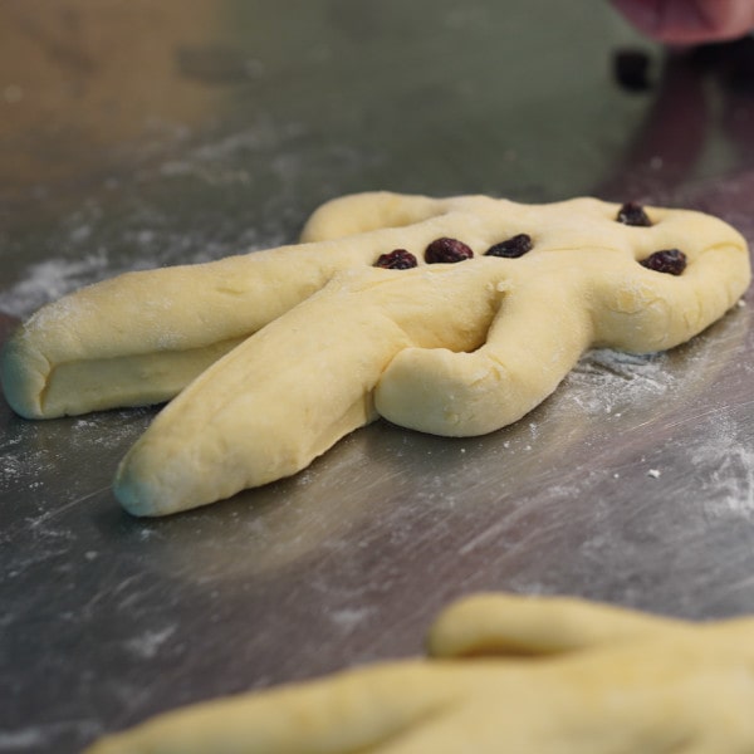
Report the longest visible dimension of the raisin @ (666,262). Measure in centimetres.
1.2 cm

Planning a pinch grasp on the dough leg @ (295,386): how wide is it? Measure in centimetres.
3.2 cm

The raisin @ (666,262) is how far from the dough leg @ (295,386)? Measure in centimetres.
11.2 cm

